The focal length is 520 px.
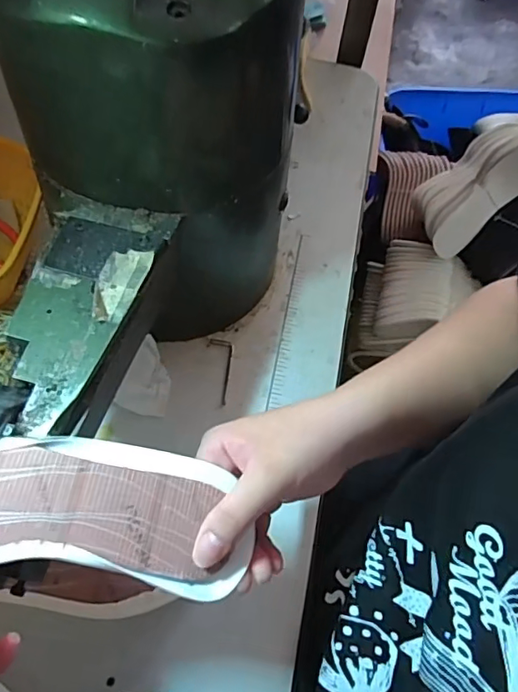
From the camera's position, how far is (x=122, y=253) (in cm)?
34.6

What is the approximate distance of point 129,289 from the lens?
33.5 centimetres

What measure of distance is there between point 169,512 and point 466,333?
9.52 inches

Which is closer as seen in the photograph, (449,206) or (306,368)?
(306,368)

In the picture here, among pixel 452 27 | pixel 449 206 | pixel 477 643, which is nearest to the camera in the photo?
pixel 477 643

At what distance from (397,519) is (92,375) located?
0.706ft

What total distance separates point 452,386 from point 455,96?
58.81 inches

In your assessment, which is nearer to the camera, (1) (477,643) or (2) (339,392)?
(1) (477,643)

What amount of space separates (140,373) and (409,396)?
0.260 m

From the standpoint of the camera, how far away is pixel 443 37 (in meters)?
1.852

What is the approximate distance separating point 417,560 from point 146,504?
0.169m

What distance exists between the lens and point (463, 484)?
0.267 metres

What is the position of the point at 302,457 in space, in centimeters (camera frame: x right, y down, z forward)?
(2.5, 6.4, 30.2)

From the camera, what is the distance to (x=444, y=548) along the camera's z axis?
265 mm

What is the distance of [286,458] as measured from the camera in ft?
0.980

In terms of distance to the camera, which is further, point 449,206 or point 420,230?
point 420,230

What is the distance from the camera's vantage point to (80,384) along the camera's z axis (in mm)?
305

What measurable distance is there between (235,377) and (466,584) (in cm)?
30.1

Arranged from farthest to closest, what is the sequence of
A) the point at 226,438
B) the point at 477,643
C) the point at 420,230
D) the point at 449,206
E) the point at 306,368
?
the point at 420,230
the point at 449,206
the point at 306,368
the point at 226,438
the point at 477,643

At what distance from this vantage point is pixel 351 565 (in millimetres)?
392

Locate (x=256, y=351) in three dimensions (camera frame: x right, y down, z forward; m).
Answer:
(-0.004, 0.005, 0.527)

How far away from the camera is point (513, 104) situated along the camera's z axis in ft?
5.035

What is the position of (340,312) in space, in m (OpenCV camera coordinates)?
(0.086, -0.036, 0.552)
